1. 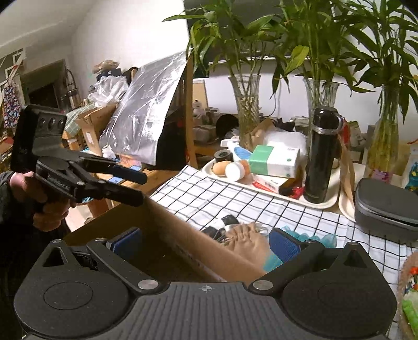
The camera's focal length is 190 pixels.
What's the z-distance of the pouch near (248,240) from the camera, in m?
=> 0.354
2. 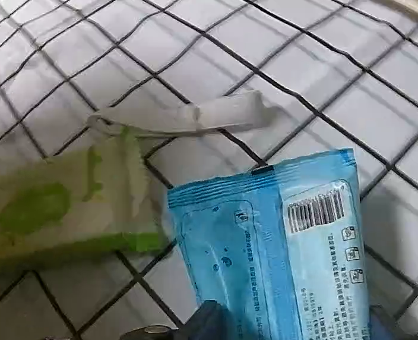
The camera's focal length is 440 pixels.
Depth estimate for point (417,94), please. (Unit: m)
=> 0.214
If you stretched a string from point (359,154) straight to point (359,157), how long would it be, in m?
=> 0.002
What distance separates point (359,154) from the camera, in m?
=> 0.203
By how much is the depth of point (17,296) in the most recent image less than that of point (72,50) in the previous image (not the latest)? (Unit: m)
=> 2.078
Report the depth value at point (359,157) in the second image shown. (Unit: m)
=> 0.202
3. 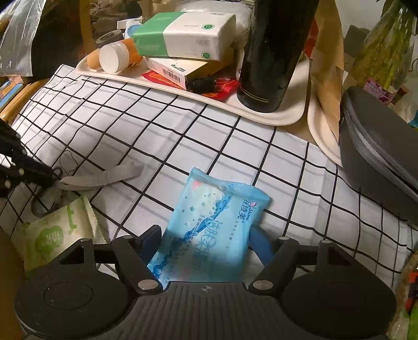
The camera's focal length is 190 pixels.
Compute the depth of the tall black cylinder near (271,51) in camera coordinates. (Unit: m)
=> 0.168
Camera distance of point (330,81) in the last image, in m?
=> 0.186
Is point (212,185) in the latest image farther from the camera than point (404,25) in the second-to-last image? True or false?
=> False.
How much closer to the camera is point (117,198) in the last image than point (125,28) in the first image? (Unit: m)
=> 1.211
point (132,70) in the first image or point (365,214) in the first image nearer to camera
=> point (365,214) in the first image
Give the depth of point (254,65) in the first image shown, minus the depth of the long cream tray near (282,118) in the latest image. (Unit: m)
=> 0.290
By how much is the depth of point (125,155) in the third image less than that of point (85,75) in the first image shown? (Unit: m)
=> 2.111
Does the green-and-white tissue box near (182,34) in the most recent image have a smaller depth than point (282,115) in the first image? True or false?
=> True.
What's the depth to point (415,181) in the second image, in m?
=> 0.189
